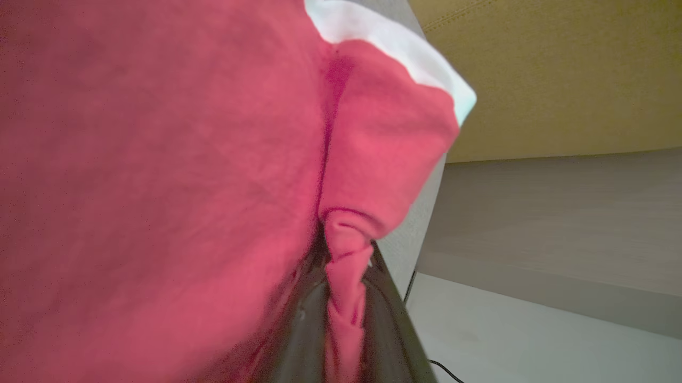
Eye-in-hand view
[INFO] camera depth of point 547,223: 41 centimeters
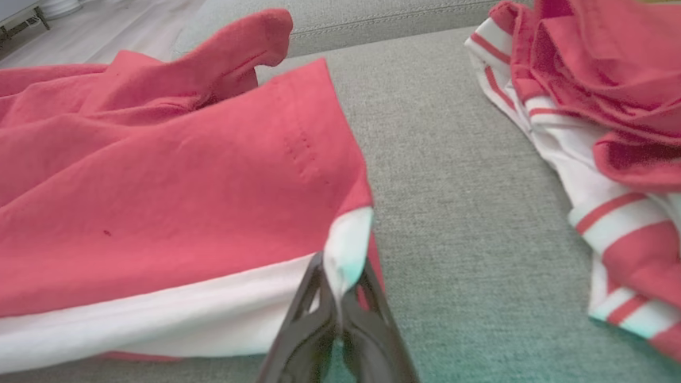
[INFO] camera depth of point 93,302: 12 centimeters
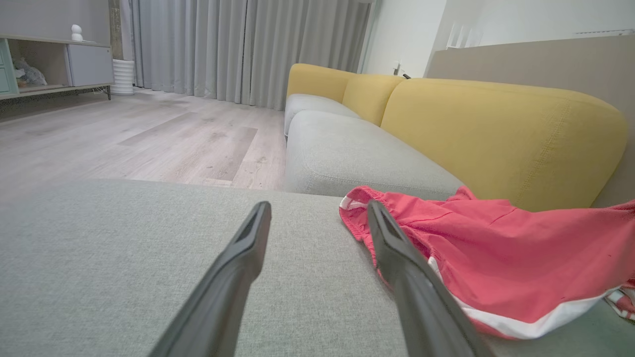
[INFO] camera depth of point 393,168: 72 centimeters
